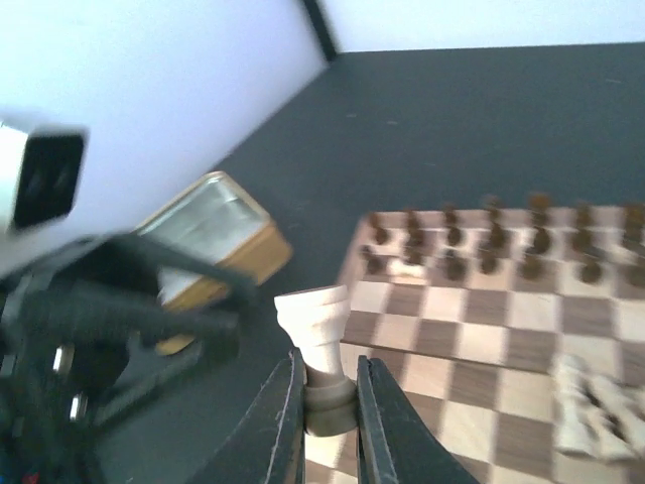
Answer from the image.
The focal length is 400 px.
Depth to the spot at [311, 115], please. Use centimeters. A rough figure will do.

About 66 centimeters.

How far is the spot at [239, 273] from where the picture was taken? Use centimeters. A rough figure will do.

About 21 centimeters.

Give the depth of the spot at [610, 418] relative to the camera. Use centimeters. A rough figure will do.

About 21 centimeters.

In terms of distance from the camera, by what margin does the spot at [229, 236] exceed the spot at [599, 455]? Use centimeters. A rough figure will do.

About 35 centimeters.

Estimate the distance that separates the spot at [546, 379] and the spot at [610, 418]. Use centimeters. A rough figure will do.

About 4 centimeters.

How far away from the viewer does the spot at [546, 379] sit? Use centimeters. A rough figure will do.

About 24 centimeters.

